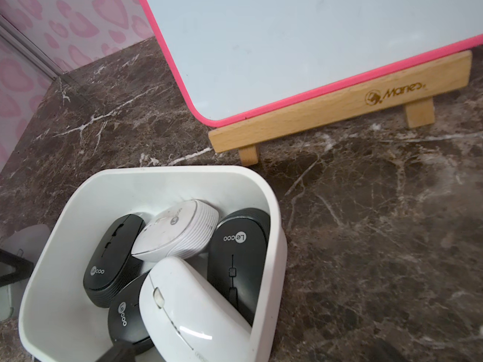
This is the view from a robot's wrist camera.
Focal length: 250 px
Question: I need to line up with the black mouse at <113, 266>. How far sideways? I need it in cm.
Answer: Left 13.9 centimetres.

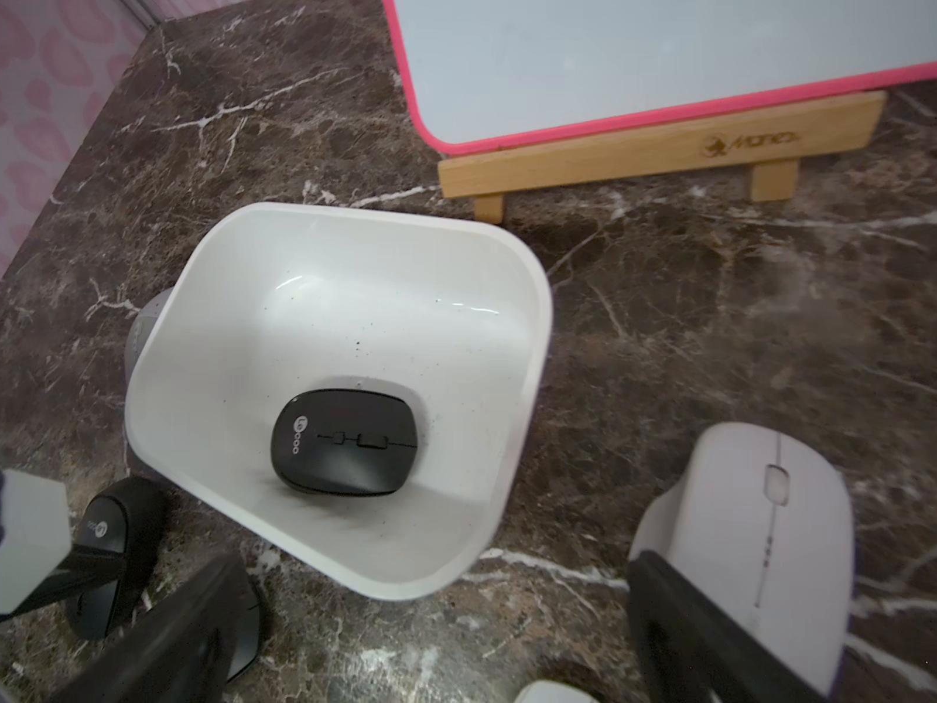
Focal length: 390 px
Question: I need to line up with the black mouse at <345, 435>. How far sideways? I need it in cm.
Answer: Left 5.0 centimetres.

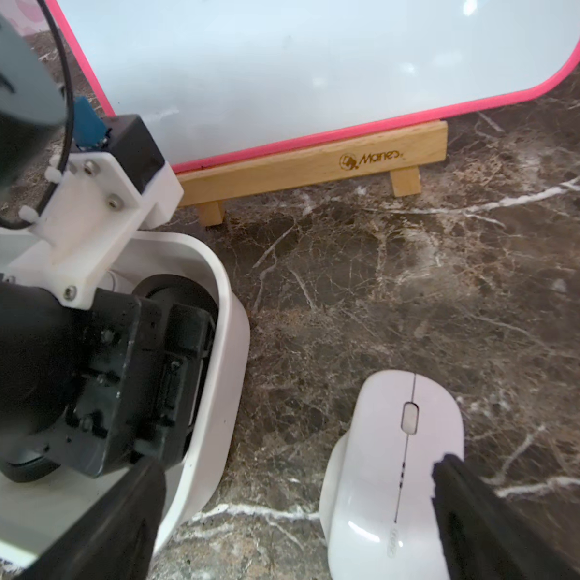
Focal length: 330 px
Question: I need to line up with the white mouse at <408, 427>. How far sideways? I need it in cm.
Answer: Right 5.8 centimetres.

